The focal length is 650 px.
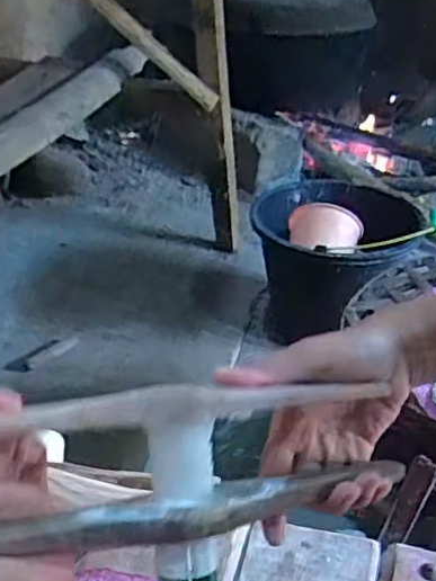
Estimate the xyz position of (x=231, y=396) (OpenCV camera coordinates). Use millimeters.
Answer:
(7, 57, 344)

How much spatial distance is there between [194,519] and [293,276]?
895mm

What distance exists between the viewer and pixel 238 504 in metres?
0.335

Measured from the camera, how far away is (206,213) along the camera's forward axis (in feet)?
6.147

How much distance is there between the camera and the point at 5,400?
326 millimetres

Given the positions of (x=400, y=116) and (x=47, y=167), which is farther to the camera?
(x=400, y=116)

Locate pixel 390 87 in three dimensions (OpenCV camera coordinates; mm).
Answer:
(560, -635, 2195)

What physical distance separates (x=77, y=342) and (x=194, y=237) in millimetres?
559

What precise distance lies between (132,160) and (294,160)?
1.663 feet

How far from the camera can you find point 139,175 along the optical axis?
2.025 m

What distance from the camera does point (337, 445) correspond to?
0.415m

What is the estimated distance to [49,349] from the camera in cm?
125.7

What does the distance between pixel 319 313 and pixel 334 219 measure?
173mm

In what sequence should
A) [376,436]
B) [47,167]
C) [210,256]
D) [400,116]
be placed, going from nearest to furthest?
[376,436]
[210,256]
[47,167]
[400,116]

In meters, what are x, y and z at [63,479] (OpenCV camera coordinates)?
(-0.123, 0.151, 0.513)

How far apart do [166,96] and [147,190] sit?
0.484 m

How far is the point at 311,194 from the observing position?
137.6 cm

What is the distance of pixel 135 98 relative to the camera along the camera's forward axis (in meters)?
1.512

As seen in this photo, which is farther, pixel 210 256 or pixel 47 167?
pixel 47 167

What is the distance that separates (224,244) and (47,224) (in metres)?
0.464

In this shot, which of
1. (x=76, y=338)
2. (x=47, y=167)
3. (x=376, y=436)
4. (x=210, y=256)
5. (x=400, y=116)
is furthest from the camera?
(x=400, y=116)

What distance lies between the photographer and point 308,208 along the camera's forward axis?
1.220 meters

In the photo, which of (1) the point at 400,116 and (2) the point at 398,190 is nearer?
(2) the point at 398,190
